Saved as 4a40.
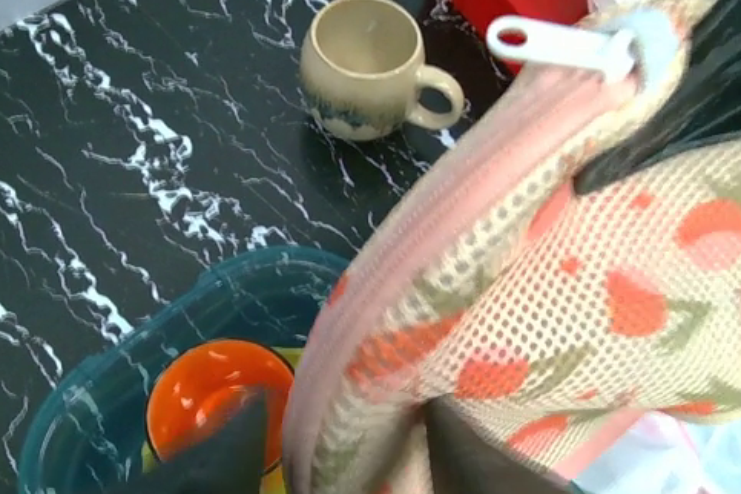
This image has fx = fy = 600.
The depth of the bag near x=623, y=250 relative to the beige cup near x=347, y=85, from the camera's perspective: closer.
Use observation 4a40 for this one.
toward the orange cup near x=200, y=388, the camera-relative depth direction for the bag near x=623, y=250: farther
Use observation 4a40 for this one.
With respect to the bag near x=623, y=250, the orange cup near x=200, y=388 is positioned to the left in the frame.
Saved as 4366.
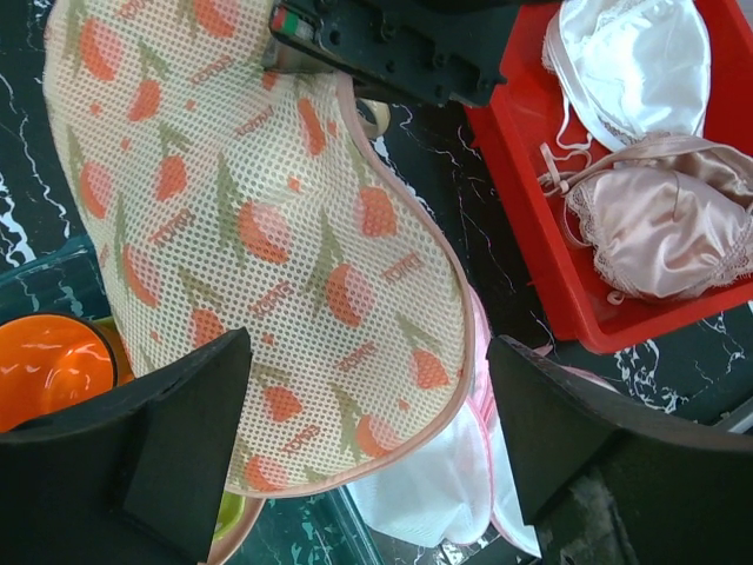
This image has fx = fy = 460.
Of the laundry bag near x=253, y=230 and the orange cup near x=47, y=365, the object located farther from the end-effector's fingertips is the orange cup.
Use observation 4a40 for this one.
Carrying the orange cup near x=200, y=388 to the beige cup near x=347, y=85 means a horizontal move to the right in the frame.
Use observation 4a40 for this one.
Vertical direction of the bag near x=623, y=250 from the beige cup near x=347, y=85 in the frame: down
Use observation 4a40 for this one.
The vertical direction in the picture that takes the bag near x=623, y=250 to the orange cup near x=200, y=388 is down.
